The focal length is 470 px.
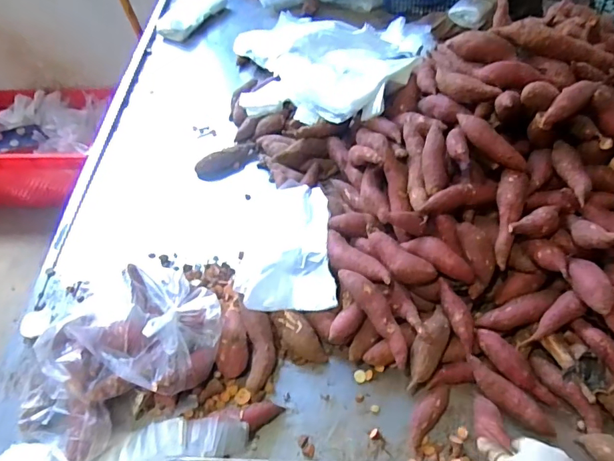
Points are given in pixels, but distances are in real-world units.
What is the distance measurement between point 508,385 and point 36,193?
2.08 metres

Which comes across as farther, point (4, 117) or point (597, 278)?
point (4, 117)

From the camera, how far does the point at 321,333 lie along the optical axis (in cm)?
71.2

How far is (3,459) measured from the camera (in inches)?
24.60

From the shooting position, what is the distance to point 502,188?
0.69 meters

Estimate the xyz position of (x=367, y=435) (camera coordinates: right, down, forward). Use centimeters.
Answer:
(8.2, 27.9, 63.5)

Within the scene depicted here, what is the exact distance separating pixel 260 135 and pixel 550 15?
0.64 m

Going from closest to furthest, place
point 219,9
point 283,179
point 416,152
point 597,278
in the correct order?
point 597,278 → point 416,152 → point 283,179 → point 219,9

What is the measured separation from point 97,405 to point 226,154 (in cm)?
52.2

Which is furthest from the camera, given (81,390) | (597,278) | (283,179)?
(283,179)

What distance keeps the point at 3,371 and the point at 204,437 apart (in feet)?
1.20

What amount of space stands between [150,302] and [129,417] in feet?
0.52

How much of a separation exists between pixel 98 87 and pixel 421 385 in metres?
1.93

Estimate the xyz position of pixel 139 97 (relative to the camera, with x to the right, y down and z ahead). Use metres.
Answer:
(-0.446, -0.356, 1.323)

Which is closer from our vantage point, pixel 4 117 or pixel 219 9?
pixel 219 9

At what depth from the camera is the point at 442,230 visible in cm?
71.2

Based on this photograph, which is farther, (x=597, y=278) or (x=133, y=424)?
(x=133, y=424)

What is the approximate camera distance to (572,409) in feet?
2.00

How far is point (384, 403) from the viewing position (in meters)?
0.66

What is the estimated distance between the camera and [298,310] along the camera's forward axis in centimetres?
72.3

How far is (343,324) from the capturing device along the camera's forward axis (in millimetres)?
677

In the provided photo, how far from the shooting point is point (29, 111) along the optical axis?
208.5 cm

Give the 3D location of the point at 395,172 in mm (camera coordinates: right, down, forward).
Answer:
(144, -94, 755)
